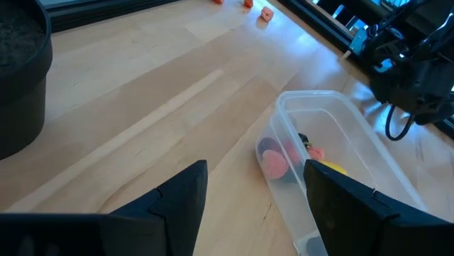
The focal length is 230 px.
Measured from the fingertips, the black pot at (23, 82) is 14 cm away.
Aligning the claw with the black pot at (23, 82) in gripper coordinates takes 13 cm left and 4 cm up.
